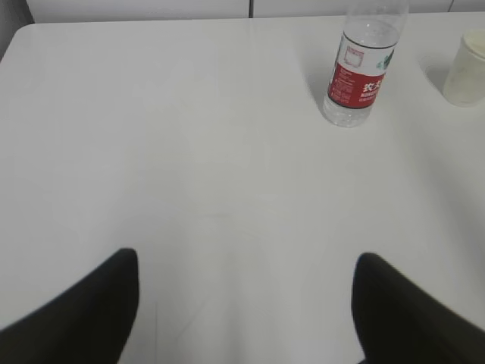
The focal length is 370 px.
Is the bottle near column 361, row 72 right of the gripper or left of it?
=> right
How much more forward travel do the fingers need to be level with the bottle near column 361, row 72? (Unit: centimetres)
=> 33
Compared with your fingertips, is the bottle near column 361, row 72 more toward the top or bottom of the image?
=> top
